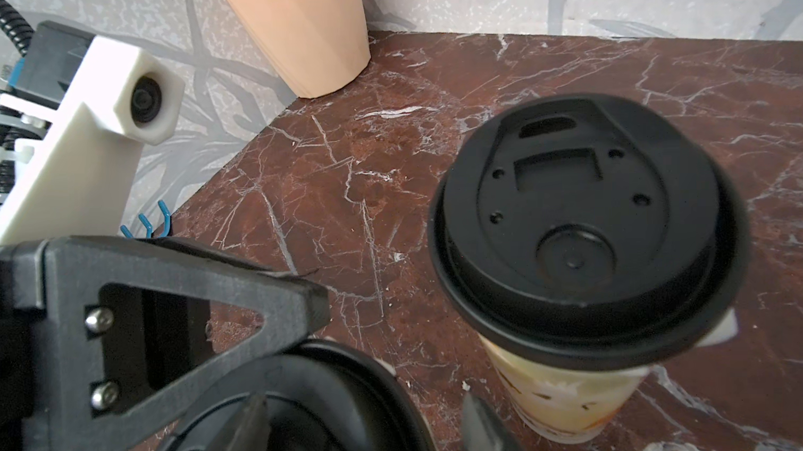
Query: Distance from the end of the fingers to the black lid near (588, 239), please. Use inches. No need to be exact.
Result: 3
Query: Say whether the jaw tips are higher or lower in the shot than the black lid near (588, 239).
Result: lower
